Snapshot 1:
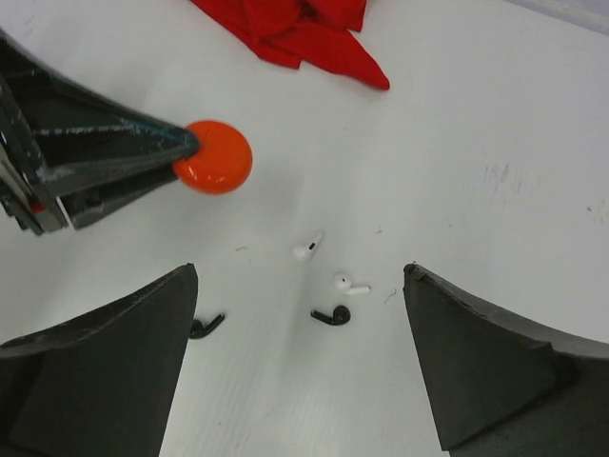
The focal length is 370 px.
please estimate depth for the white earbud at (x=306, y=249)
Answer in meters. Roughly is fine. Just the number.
0.32
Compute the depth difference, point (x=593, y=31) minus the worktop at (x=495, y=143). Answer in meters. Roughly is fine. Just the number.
0.07
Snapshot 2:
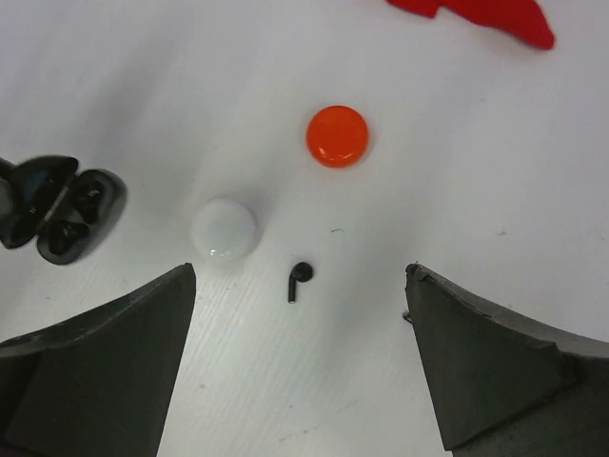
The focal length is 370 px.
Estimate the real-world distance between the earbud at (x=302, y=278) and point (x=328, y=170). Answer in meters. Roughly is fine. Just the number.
0.09
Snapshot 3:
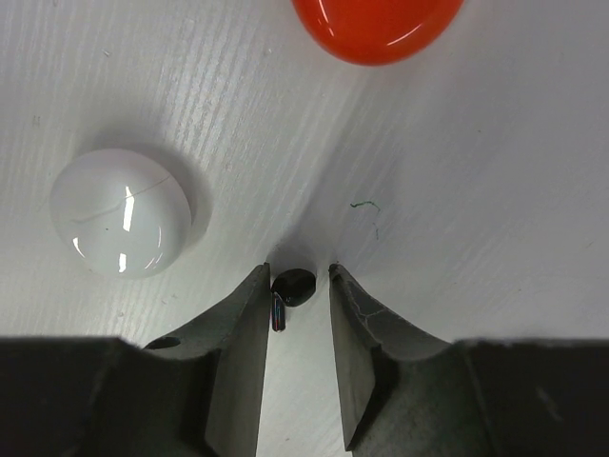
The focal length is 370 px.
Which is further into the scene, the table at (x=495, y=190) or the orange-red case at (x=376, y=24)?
table
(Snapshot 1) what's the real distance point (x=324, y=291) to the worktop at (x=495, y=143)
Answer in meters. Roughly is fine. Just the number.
0.24
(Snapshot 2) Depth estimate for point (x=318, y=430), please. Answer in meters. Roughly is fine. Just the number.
0.27
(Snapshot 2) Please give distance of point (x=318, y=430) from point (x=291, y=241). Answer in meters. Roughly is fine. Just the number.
0.14
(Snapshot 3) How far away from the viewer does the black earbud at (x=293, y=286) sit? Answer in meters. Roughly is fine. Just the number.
0.15
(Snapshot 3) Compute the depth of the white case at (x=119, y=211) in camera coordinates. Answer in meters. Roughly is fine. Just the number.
0.12
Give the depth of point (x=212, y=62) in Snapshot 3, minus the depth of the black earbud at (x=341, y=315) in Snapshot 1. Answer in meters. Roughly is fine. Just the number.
-0.18
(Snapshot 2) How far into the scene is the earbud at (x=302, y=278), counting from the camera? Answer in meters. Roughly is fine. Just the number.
0.28
